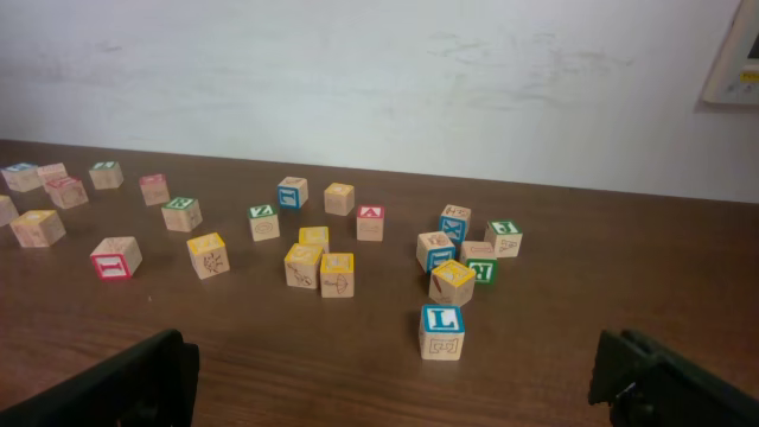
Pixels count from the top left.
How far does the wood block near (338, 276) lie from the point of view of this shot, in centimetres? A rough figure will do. Around 35 centimetres.
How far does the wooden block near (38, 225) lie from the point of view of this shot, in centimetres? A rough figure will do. Around 42 centimetres.
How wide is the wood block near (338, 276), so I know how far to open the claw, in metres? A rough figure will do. Around 0.03 metres.
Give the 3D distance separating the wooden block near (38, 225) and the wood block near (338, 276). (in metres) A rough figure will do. Around 0.34 metres.
